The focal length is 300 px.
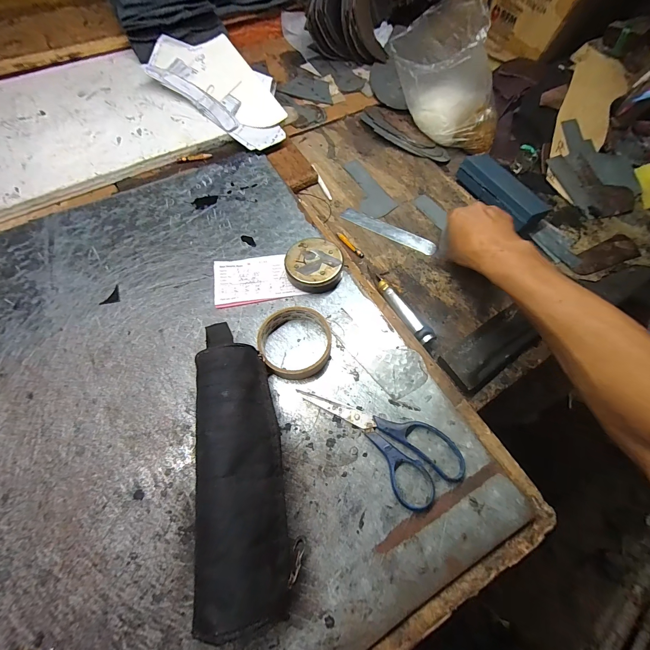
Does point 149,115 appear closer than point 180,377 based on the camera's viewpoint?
No

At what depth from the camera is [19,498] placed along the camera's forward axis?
0.283 m

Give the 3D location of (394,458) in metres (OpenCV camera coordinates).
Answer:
(0.068, 0.130, 0.287)

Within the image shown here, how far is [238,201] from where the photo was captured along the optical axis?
465 mm

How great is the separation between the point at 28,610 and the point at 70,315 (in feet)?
0.941

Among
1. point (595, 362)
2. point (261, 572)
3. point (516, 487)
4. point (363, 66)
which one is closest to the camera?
point (261, 572)

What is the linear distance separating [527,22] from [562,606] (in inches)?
65.02

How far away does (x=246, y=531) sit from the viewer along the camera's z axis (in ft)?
0.721

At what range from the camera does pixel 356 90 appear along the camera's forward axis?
2.047 ft

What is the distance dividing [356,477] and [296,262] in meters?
0.260

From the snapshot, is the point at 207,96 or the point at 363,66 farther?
the point at 363,66

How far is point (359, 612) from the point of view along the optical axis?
0.803 feet

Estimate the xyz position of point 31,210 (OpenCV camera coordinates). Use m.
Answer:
(-0.438, -0.170, 0.440)

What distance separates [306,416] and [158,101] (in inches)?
24.12

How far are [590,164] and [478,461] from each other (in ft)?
1.946

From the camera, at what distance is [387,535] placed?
269mm

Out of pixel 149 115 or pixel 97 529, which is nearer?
pixel 97 529

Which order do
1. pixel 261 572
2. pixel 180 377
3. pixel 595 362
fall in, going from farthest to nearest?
pixel 180 377 > pixel 595 362 > pixel 261 572

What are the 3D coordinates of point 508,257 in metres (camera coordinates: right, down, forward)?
(0.200, -0.074, 0.323)

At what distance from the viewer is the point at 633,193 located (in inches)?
20.67

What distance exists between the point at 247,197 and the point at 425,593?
0.523 metres

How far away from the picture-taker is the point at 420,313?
0.406 meters

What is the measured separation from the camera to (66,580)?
0.848 ft
